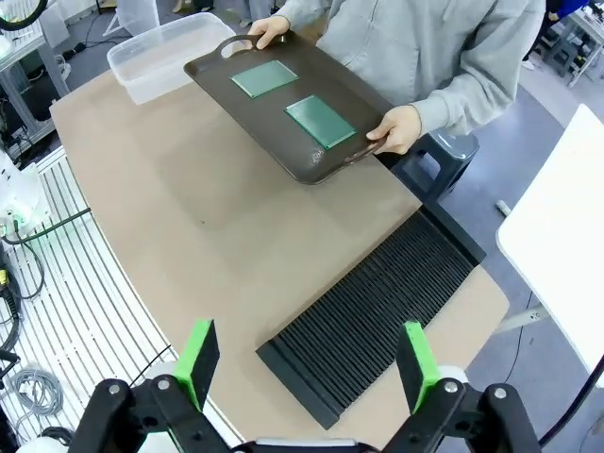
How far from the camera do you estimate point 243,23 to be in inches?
86.74

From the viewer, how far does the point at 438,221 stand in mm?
689

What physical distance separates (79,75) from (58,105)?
5.165ft

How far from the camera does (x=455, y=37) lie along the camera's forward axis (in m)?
0.549

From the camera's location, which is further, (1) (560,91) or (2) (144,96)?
(1) (560,91)

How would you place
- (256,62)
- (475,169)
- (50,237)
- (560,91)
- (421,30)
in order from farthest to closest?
(560,91), (475,169), (50,237), (256,62), (421,30)

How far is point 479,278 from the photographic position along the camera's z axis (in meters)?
0.685

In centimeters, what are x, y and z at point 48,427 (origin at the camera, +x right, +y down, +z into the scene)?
(-59.5, 45.5, 53.8)

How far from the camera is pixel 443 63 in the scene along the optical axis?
60.8cm

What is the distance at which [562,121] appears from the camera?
228.9 centimetres

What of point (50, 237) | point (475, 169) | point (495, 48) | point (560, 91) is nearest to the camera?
point (495, 48)

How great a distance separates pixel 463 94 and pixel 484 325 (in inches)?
19.00

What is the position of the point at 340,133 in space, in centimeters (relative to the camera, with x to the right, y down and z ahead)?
(7.0, -18.4, 59.9)

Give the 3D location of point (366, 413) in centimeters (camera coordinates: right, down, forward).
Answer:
(11.6, 32.2, 54.5)

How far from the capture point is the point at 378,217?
28.24 inches

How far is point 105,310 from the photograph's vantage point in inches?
27.19

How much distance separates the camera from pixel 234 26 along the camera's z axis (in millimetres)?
2201

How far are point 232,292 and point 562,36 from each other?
13.322 ft

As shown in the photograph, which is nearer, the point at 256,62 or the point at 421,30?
the point at 421,30

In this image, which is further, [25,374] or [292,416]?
[25,374]

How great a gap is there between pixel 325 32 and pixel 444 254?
604 millimetres

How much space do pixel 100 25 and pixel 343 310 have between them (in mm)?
2946

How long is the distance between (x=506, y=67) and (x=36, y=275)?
3.886ft
